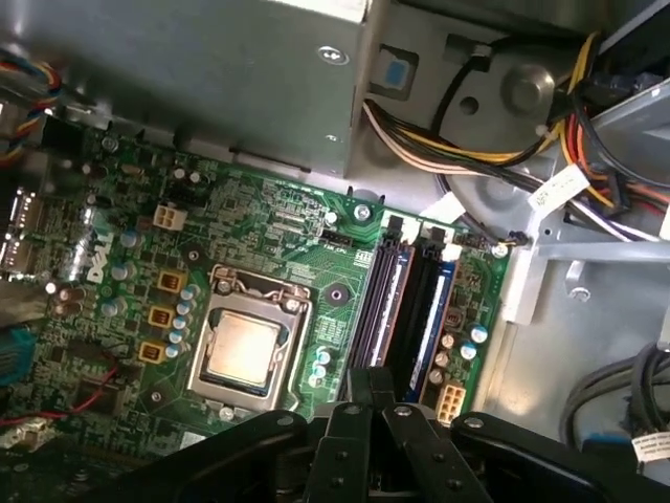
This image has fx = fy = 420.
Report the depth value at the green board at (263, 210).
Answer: The green board at (263, 210) sits 0.209 metres from the camera.
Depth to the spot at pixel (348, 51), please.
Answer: Looking through the camera, the spot at pixel (348, 51) is about 0.078 metres away.
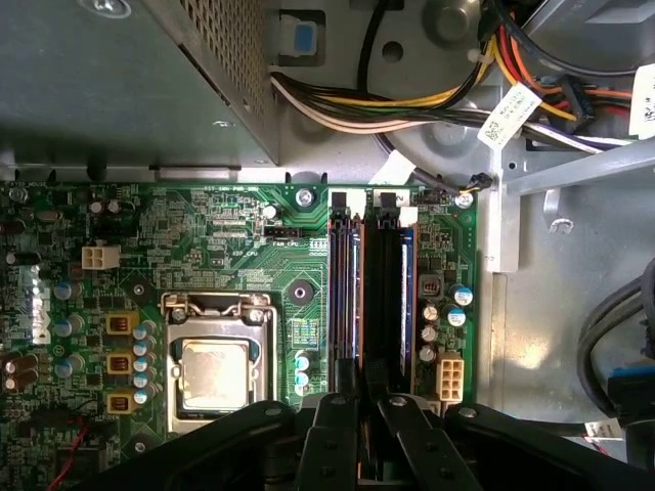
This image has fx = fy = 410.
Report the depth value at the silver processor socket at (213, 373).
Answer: The silver processor socket at (213, 373) sits 0.183 metres from the camera.
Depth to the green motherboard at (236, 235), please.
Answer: Looking through the camera, the green motherboard at (236, 235) is about 0.185 metres away.
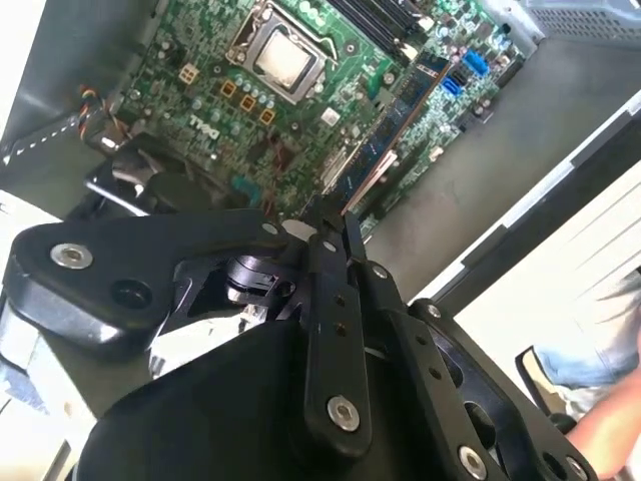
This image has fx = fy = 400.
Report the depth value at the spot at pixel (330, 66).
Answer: The spot at pixel (330, 66) sits 0.314 metres from the camera.
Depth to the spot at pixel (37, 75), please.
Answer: Looking through the camera, the spot at pixel (37, 75) is about 0.191 metres away.
